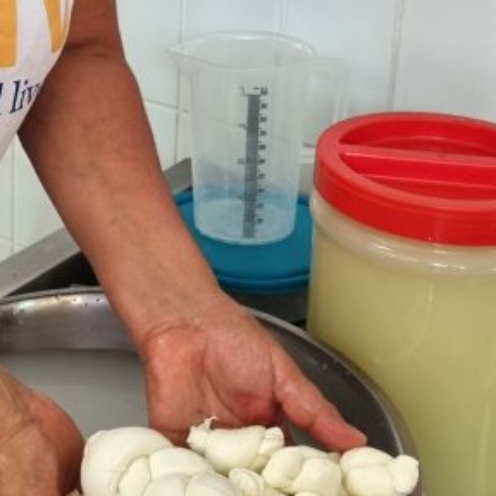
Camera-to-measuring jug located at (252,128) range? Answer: Around 1.61 meters.
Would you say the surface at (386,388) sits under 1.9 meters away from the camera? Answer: yes
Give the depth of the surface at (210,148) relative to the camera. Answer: It's roughly 1.65 meters from the lens.
